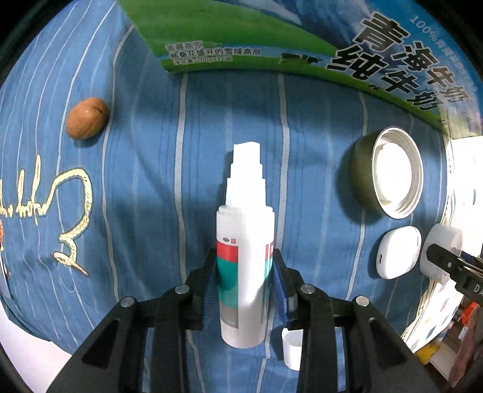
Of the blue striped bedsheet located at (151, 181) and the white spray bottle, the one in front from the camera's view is the white spray bottle.
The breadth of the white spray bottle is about 3.1 centimetres.
